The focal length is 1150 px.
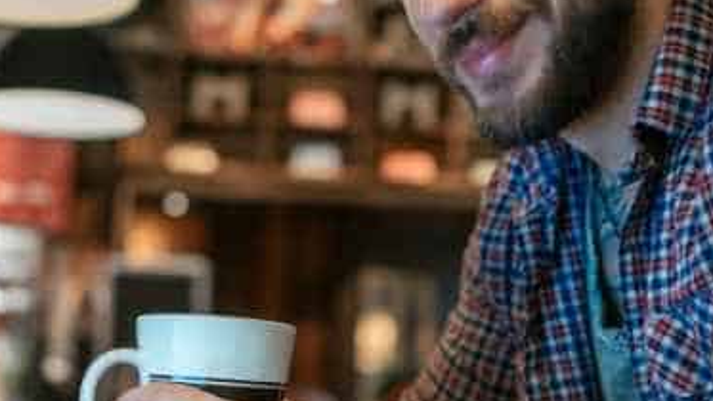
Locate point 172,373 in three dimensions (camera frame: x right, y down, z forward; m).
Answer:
(-0.13, 0.12, 0.80)

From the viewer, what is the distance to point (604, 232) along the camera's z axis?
49.2 inches

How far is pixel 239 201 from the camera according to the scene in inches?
284

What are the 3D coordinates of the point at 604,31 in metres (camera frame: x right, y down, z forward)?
(0.24, -0.16, 1.13)

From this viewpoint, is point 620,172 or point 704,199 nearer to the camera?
point 704,199

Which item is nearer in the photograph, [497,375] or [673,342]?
[673,342]

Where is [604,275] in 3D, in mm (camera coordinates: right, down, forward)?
(267, 81, 1235)

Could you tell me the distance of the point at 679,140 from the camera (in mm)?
1031

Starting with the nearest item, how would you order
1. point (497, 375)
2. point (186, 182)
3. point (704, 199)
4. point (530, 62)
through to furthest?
point (704, 199)
point (530, 62)
point (497, 375)
point (186, 182)

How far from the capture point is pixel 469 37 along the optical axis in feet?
3.68

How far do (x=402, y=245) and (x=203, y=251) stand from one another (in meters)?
1.30

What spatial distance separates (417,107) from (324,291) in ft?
4.30

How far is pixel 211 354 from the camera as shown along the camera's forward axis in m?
0.79

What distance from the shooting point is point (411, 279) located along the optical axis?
7557 mm

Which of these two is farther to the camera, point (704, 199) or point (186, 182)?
point (186, 182)

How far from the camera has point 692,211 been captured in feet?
3.19

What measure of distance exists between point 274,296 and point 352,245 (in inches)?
23.8

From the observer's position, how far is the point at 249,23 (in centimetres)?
728

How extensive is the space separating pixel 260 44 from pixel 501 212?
6021 mm

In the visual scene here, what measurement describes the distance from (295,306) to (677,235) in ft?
21.2

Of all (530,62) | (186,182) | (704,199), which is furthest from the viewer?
(186,182)

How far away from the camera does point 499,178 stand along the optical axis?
1.38m

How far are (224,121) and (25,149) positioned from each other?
122cm
